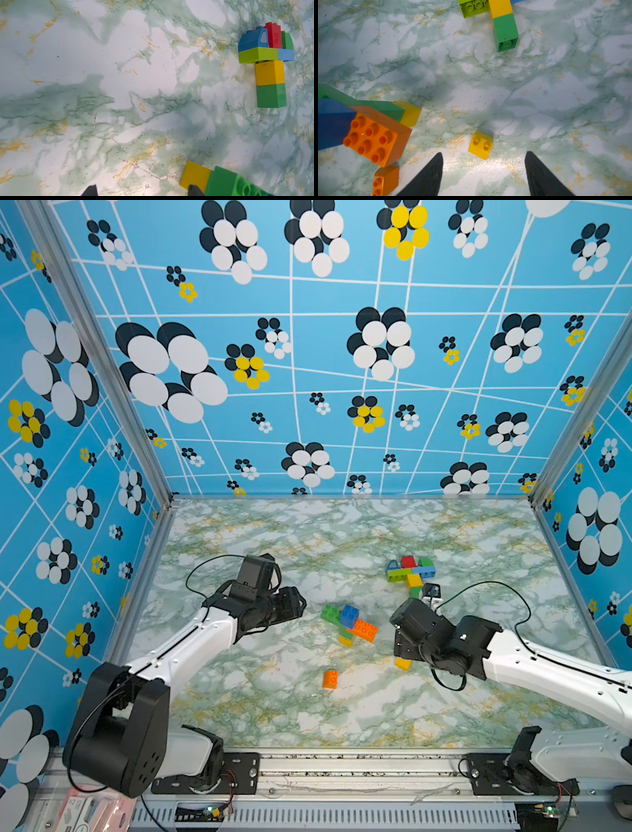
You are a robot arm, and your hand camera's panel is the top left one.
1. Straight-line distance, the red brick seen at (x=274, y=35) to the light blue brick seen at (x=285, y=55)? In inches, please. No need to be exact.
2 in
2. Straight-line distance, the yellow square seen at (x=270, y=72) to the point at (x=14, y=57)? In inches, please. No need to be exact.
14 in
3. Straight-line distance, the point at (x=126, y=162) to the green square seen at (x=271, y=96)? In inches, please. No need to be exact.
11 in
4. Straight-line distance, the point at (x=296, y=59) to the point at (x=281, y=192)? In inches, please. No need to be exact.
11 in
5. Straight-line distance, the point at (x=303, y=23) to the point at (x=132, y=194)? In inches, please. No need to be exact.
22 in
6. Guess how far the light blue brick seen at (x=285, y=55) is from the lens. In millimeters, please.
333 mm
